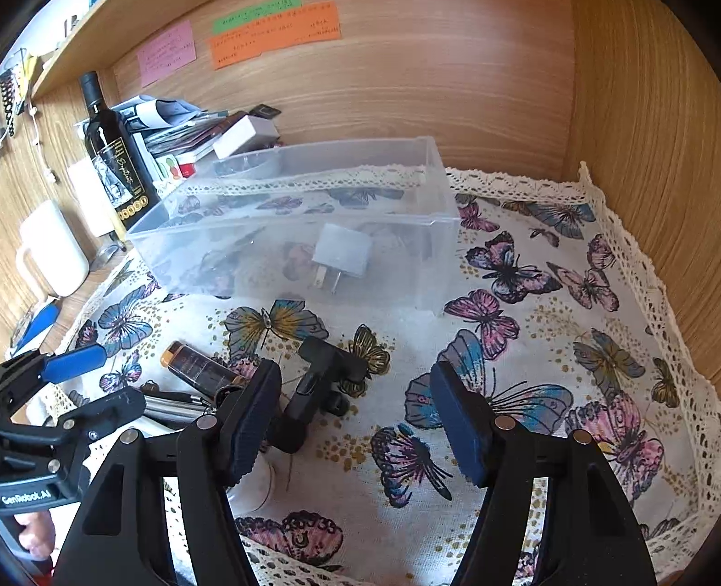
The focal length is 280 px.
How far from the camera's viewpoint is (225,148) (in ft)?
1.065

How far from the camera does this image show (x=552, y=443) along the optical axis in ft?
0.204

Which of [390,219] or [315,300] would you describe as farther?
[315,300]

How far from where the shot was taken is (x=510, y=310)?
0.180m

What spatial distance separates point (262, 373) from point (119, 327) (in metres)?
0.223

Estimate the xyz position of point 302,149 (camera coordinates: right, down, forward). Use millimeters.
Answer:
(-61, -152, 269)

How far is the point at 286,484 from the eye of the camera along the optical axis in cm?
11.5

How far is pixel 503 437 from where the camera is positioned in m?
0.065

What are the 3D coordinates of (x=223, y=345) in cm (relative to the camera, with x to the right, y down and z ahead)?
(-9.7, 3.7, 18.2)

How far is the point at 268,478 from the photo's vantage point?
0.103 metres

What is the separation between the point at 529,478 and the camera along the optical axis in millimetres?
48

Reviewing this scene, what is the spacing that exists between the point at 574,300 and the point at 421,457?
6.49 inches

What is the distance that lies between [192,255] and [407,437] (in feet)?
0.614

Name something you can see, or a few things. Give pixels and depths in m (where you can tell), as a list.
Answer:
- white plug adapter (341, 250): 0.162 m
- clear plastic bin (297, 231)
- wine bottle (116, 153)
- white mug (50, 250)
- orange cap (170, 354): 0.167 m

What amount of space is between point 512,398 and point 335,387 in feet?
0.329

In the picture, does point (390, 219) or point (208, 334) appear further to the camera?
point (208, 334)

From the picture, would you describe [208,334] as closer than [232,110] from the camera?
Yes

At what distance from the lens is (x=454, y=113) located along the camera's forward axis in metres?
0.309
